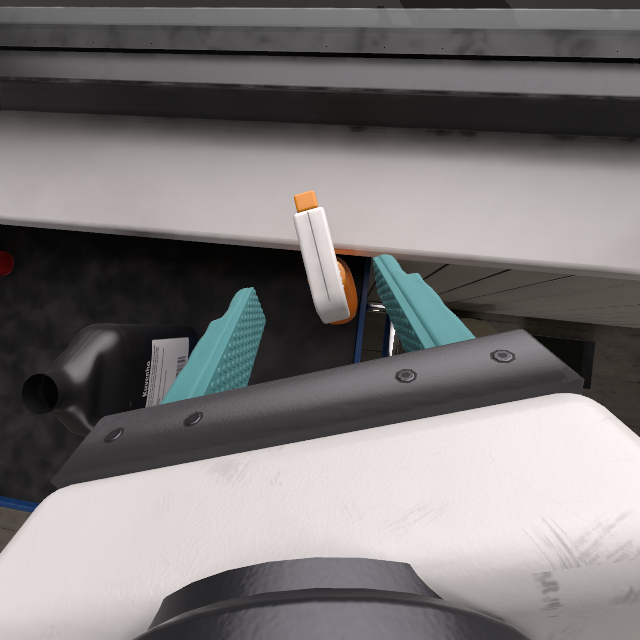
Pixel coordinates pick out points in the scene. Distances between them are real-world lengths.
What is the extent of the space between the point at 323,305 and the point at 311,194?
82 millimetres

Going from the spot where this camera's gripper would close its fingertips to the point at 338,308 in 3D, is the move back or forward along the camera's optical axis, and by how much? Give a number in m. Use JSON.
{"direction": "forward", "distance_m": 0.047}

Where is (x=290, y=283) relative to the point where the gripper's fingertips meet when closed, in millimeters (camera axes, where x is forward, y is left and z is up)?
(268, 41, 36)

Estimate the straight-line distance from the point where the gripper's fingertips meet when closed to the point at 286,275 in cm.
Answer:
27.8

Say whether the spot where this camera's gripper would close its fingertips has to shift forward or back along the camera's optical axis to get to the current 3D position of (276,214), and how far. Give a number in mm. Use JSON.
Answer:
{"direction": "forward", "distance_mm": 139}

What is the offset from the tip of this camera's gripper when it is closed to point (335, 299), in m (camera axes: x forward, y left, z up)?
(0.041, -0.013, -0.003)

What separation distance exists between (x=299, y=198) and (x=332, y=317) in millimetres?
93

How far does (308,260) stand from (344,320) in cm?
14.6

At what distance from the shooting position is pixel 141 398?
34.6cm

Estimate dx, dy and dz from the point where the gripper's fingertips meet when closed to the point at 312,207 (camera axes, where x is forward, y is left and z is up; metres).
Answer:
(0.042, 0.004, 0.065)

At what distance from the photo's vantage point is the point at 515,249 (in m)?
0.299

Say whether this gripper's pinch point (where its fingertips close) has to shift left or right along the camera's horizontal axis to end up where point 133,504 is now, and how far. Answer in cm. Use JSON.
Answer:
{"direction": "left", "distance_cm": 3.1}

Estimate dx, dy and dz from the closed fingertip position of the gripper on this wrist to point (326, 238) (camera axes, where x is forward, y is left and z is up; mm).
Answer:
(39, -7, 41)

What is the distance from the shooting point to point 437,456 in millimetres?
49

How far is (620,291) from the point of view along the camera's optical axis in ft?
1.869

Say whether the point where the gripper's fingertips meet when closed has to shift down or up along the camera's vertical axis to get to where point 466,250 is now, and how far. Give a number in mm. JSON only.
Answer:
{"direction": "up", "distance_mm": 51}

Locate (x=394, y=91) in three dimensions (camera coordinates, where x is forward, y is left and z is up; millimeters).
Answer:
(264, -64, 195)

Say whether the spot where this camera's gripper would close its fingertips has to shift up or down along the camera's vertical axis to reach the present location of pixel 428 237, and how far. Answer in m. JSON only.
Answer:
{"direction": "up", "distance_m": 0.064}

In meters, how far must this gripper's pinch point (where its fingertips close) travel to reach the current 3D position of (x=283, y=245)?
0.161

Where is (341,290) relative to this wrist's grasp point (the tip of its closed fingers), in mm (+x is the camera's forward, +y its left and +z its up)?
(40, -18, 4)
